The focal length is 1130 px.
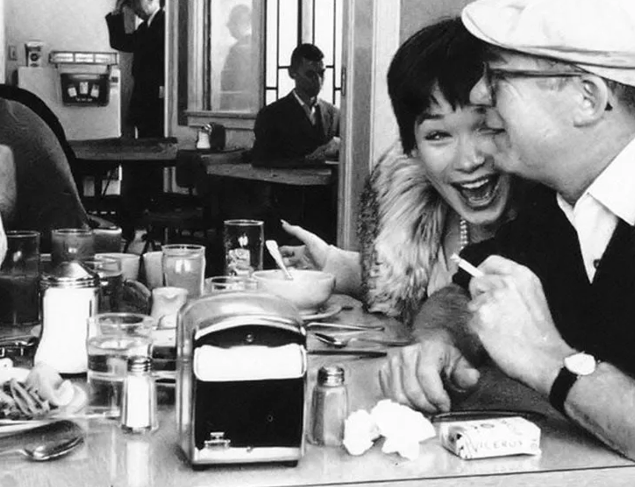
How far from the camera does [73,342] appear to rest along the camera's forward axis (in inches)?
68.2

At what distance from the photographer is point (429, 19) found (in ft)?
15.3

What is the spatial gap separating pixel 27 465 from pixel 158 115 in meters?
9.01

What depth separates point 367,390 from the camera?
5.63ft

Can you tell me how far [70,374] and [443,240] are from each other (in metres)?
0.99

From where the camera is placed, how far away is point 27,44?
1049cm

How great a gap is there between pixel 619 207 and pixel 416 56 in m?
0.78

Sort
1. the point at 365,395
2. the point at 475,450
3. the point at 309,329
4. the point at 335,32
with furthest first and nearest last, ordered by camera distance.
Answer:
the point at 335,32 → the point at 309,329 → the point at 365,395 → the point at 475,450

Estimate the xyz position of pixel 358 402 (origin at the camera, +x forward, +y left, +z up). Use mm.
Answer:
(1642, -58, -229)

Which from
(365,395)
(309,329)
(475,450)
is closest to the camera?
(475,450)

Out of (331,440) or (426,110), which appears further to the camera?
(426,110)

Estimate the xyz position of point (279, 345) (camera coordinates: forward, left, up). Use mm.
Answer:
(1303, 44, -117)

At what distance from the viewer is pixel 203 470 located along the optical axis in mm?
1319

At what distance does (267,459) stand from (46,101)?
8211 millimetres

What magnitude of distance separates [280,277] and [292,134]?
16.9ft

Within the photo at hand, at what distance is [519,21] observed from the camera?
1618mm

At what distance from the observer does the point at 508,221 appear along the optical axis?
2.24 m

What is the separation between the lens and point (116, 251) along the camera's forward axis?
2603mm

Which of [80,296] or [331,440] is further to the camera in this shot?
[80,296]

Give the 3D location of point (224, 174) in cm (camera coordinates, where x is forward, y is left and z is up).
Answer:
(569, 47, 35)

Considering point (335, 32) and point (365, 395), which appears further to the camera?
point (335, 32)

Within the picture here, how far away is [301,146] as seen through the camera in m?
7.35

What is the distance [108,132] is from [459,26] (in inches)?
284
